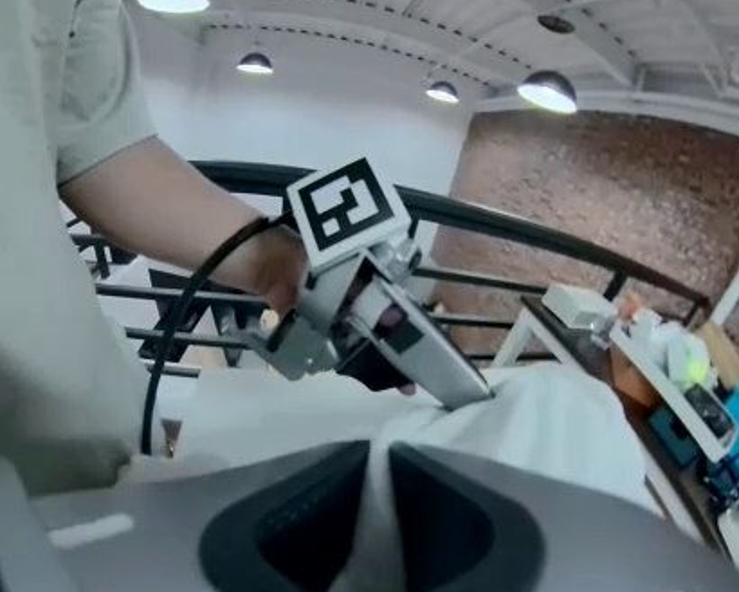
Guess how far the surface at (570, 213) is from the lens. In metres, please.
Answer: Close to 2.869 m.
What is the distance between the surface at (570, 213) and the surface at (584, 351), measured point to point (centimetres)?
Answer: Straight line: 317.8 cm.
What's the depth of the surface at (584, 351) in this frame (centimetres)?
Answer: Around 62.6 cm.
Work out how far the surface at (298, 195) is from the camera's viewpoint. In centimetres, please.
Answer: Close to 17.4 cm.
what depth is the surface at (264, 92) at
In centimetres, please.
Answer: 428.7 cm.
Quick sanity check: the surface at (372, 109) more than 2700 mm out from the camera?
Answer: yes
